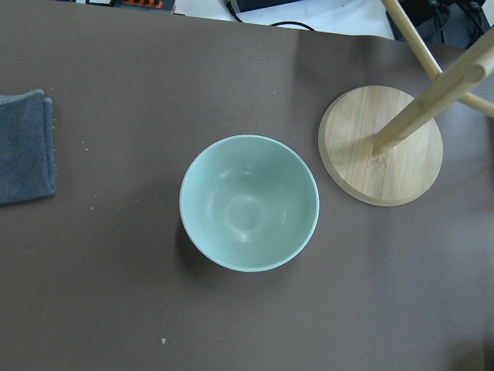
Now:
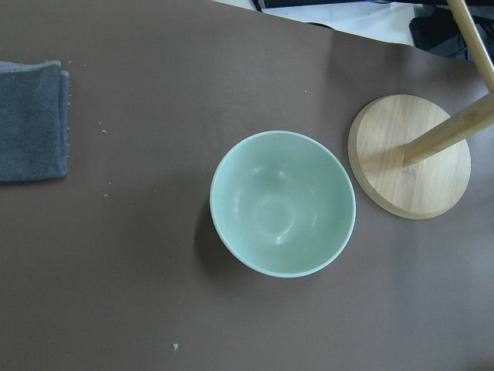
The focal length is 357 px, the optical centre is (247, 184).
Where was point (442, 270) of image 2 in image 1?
[418, 253]
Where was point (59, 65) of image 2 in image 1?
[42, 93]
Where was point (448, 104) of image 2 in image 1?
[416, 90]
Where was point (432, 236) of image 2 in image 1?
[407, 221]
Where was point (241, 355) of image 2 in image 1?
[224, 345]
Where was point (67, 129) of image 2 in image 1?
[53, 150]
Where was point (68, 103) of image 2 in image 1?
[52, 127]
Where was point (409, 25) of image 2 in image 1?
[386, 11]
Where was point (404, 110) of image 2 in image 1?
[371, 100]
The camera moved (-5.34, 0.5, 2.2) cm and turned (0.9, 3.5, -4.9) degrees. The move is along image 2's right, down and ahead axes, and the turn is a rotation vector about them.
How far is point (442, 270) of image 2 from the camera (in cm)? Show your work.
Same point in image 1: (418, 253)
Lens distortion: small
Without the rotation = (418, 253) rotated by (-0.9, -3.5, 4.9) degrees = (386, 270)
Disparity in x = 386 - 442 = -56 px
Pixels from centre = 386 - 247 = 139 px
Depth = (focal length * move right - pixels from centre * move ahead) / disparity = (357 * (-5.34) - 139 * 2.2) / (-56) = (-1906.38 - 305.8) / (-56) = -2212.18 / (-56) = 39.5 cm
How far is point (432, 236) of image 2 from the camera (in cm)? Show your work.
Same point in image 1: (407, 221)
Lens distortion: small
Without the rotation = (407, 221) rotated by (-0.9, -3.5, 4.9) degrees = (378, 238)
Disparity in x = 378 - 432 = -54 px
Pixels from centre = 378 - 247 = 131 px
Depth = (focal length * move right - pixels from centre * move ahead) / disparity = (357 * (-5.34) - 131 * 2.2) / (-54) = (-1906.38 - 288.2) / (-54) = -2194.58 / (-54) = 40.6 cm
